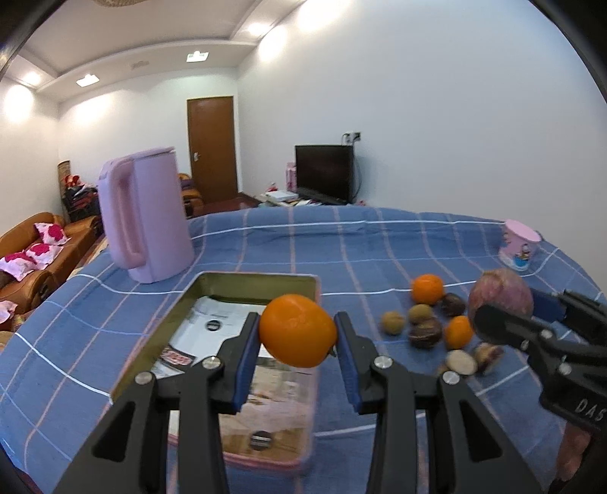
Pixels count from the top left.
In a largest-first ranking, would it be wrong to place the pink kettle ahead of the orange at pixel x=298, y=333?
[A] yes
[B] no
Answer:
[B] no
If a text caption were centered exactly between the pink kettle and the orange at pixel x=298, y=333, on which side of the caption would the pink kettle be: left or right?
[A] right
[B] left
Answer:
[B] left
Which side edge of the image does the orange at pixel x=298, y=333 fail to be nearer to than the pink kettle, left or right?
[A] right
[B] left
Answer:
[B] left
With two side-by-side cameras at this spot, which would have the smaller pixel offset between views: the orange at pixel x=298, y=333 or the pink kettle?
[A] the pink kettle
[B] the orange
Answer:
[A] the pink kettle
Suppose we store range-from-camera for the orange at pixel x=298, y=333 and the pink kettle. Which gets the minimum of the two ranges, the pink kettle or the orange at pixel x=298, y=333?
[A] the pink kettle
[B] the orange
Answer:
[B] the orange
